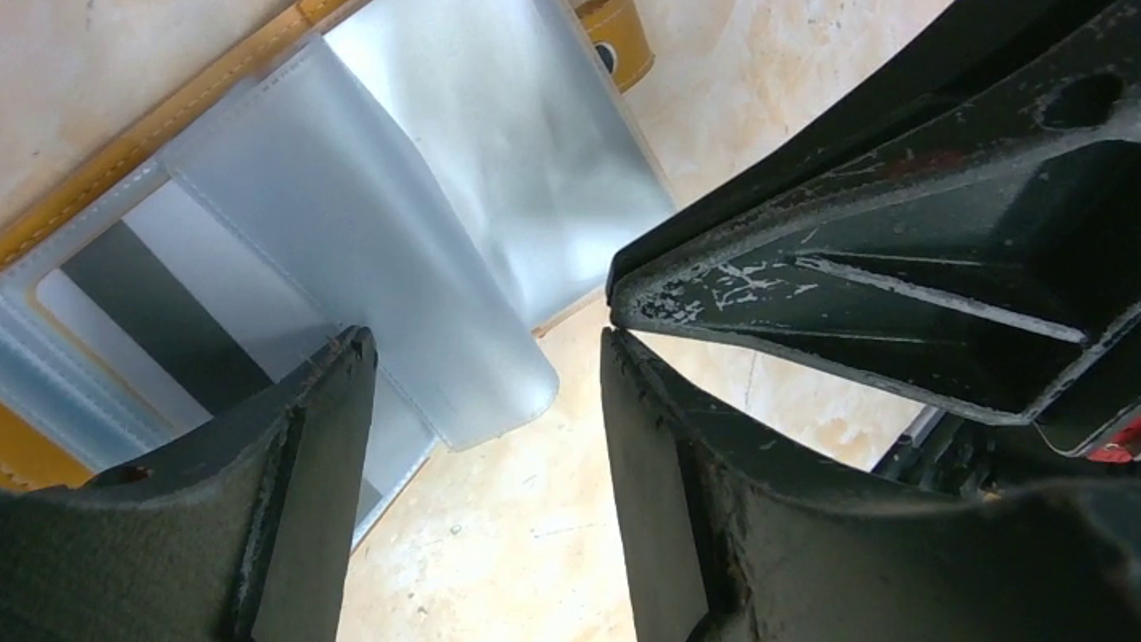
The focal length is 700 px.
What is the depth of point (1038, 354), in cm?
12.3
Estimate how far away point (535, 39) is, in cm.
16.0
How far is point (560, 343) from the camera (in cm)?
20.5
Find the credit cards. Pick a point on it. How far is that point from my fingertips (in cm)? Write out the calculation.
Where the fingertips would meet: pixel (484, 346), depth ≈ 14.9 cm
Credit cards: pixel (137, 306), depth ≈ 12.4 cm
Ahead = object depth - fingertip depth = 12.4 - 14.9 = -2.5 cm
Right of the fingertips ≈ -6.2 cm
Down from the fingertips ≈ -1.0 cm
Distance = √(ahead² + right² + down²) = √((-2.5)² + (-6.2)² + (-1.0)²) = 6.8 cm
